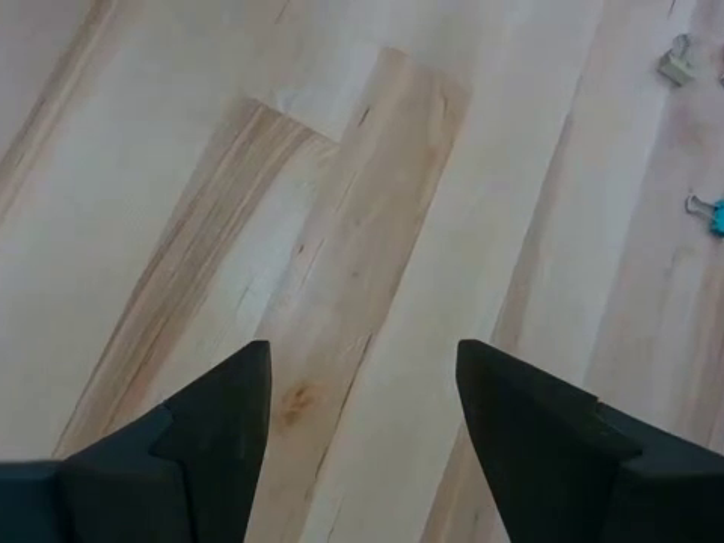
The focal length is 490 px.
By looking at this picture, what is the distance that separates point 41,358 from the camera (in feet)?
0.49

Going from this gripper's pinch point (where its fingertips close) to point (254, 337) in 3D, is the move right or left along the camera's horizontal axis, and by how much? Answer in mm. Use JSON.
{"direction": "left", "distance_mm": 39}

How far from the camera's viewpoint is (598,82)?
0.23 meters

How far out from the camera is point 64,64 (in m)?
0.16

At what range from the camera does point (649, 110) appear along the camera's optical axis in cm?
23.9

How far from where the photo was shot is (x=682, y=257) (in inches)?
9.22

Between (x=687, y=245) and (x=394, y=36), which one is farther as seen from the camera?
(x=687, y=245)

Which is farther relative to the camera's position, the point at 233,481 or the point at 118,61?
the point at 118,61

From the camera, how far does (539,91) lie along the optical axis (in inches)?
8.70

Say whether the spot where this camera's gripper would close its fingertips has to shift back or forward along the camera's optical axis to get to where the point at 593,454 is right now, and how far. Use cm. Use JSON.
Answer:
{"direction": "back", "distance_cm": 4.7}

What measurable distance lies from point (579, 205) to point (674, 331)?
0.07 m

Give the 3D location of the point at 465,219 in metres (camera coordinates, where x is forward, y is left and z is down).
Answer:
(0.202, -0.041, -0.021)

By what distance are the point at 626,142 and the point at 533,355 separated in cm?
10.9

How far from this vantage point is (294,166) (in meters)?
0.18

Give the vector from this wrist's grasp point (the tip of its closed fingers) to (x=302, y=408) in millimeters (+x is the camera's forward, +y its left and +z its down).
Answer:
(64, 22, 29)

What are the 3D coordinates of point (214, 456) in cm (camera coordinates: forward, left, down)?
(6.6, 2.0, 2.6)

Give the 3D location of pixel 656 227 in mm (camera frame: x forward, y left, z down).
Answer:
(232, -133, -20)

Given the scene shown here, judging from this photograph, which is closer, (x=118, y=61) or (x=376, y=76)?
(x=118, y=61)

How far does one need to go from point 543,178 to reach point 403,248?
0.07 meters

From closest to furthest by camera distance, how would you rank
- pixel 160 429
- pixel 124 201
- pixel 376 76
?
pixel 160 429 → pixel 124 201 → pixel 376 76

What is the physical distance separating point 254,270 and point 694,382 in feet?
0.66

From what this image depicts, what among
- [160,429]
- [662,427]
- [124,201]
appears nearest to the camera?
[160,429]

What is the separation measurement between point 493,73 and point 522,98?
1.7 centimetres

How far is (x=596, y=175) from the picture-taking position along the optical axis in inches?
8.86

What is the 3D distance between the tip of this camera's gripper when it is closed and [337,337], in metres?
0.07

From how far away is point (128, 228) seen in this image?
162 mm

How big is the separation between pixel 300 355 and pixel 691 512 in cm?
13.8
